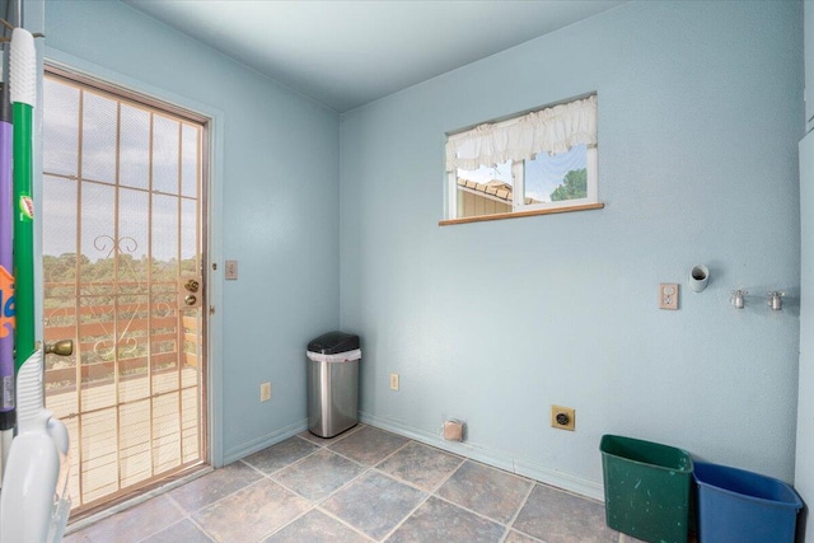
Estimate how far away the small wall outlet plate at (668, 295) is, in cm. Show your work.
Edges: (669, 282), (669, 310)
Real span: about 12.3 cm
Apparent span = 310 - 282 = 28 px
Focal length: about 360 px
Depth = focal length * real span / apparent span = 360 * 12.3 / 28 = 158.1 cm
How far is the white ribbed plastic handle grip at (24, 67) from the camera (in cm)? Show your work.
Edges: (23, 28), (23, 104)
Real span: about 13.7 cm
Apparent span = 104 - 28 = 76 px
Depth = focal length * real span / apparent span = 360 * 13.7 / 76 = 64.9 cm
